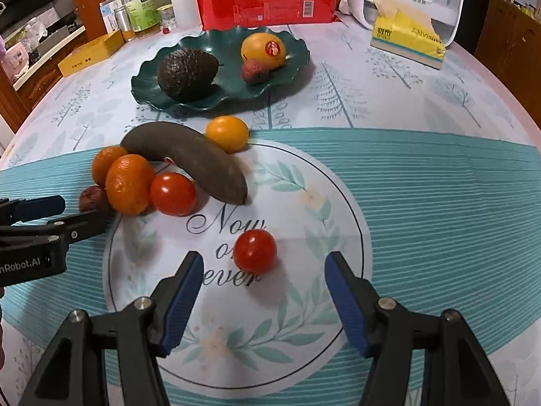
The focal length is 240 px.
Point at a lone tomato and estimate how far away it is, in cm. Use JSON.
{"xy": [255, 251], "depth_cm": 13.6}
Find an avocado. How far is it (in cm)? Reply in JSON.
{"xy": [186, 75], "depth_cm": 21.7}
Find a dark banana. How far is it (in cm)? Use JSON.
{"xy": [188, 157], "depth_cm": 17.3}
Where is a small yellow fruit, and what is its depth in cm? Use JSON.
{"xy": [227, 133], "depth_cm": 19.0}
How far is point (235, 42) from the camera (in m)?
0.34
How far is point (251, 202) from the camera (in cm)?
18.1
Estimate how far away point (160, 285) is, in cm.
8.7
